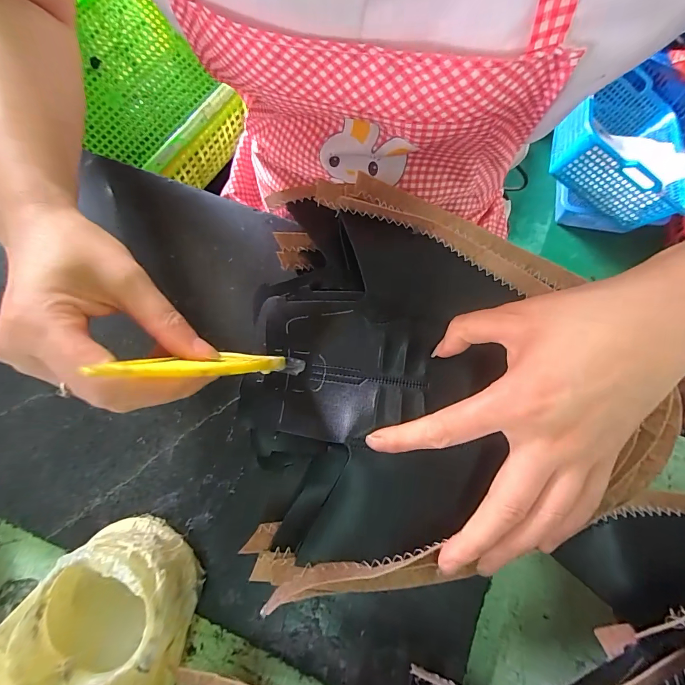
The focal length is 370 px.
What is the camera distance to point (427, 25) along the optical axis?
0.17 meters

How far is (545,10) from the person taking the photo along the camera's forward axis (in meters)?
0.16

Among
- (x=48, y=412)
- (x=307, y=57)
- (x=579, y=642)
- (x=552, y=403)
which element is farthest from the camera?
(x=48, y=412)

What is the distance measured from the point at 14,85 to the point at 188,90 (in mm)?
548

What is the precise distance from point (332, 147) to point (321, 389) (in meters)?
0.19

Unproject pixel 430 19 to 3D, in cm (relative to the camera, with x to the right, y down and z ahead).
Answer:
(4.0, -14.7, 16.7)

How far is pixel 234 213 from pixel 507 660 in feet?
1.32

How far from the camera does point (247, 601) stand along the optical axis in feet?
0.80

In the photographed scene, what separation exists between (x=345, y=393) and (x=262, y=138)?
252 millimetres

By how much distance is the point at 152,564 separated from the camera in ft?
0.70

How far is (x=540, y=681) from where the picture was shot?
0.805ft

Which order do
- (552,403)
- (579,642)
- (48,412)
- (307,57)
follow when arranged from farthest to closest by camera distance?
(48,412)
(579,642)
(307,57)
(552,403)

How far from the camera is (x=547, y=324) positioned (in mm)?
177

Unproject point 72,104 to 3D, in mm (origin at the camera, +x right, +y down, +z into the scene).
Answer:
(-191, -169, 260)

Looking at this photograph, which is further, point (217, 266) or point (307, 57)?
point (217, 266)

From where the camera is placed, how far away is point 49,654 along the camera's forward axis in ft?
0.67

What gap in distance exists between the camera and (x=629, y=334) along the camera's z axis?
0.521ft

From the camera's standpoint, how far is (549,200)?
114.5 cm

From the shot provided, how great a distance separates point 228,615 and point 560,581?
0.761 feet

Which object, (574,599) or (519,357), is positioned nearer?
(519,357)

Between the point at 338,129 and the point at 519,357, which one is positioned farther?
the point at 338,129

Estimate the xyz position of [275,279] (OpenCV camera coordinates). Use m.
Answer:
(-0.057, -0.054, 0.312)

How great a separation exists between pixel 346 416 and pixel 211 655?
19.5 cm
